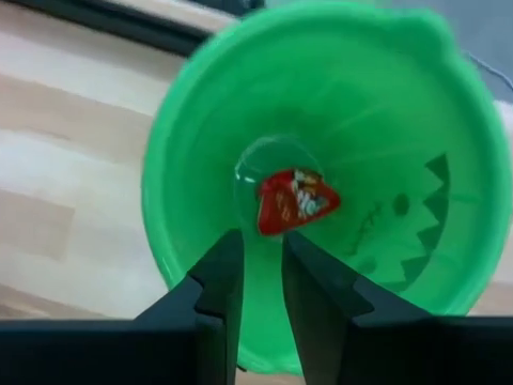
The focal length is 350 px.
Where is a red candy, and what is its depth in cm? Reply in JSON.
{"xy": [295, 200], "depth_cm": 25.7}
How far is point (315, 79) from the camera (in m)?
0.21
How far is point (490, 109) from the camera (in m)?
0.15
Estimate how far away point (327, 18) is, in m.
0.15
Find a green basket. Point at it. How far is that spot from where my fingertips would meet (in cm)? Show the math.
Where the fingertips would meet: pixel (270, 249), depth ≈ 10.9 cm
Green basket: pixel (216, 127), depth ≈ 21.3 cm
Forward = object depth - fingertip depth = 21.3 - 10.9 = 10.4 cm
Right of the fingertips ≈ -2.3 cm
Down from the fingertips ≈ -5.6 cm
Total distance = √(forward² + right² + down²) = √(10.4² + (-2.3)² + (-5.6)²) = 12.0 cm
